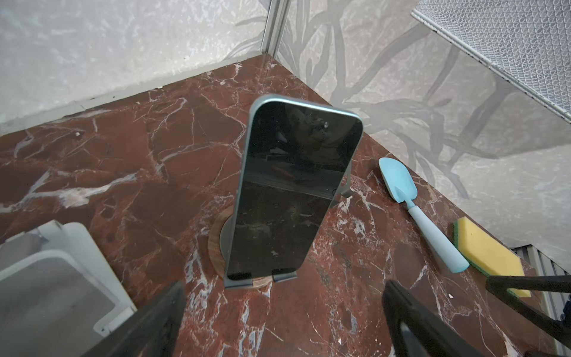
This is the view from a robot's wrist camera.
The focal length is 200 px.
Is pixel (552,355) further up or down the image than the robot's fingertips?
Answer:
down
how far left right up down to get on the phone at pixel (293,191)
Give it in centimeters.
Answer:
right 0.8 cm, up 2.0 cm
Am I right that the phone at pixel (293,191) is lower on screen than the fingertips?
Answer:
no
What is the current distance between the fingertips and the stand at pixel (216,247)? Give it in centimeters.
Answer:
14.4 cm
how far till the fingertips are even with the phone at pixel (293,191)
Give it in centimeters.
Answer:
5.4 cm
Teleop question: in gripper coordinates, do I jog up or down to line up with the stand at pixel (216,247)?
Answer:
down
